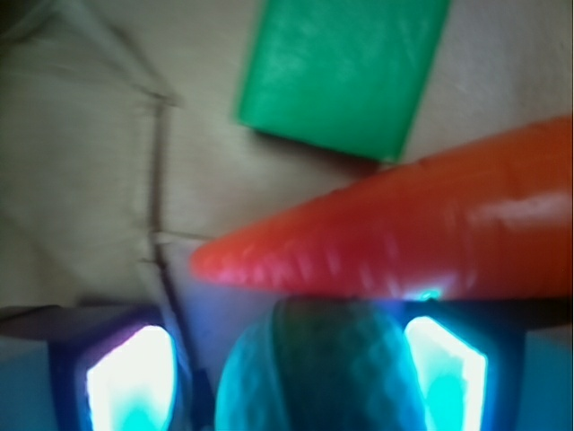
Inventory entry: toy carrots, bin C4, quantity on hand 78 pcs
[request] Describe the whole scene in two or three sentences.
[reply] A tapered orange-red object that looks like a carrot comes in from the right, with a flat green piece above it on a pale, creased surface. At the bottom, a rounded teal object with a dimpled texture sits between two brightly glowing parts of the gripper. The image is somewhat blurry.
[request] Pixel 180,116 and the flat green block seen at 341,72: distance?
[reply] 32 mm
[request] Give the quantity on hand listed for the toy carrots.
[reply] 78 pcs
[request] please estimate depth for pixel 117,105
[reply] 61 mm
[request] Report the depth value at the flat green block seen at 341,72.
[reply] 47 mm
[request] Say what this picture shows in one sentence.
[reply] A close-up from a gripper's camera shows an orange-red, carrot-like object, a flat green block and a rounded, textured dark teal object on a pale surface.
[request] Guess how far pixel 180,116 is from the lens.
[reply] 59 mm
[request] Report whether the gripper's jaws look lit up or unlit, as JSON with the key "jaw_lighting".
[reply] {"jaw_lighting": "lit up"}
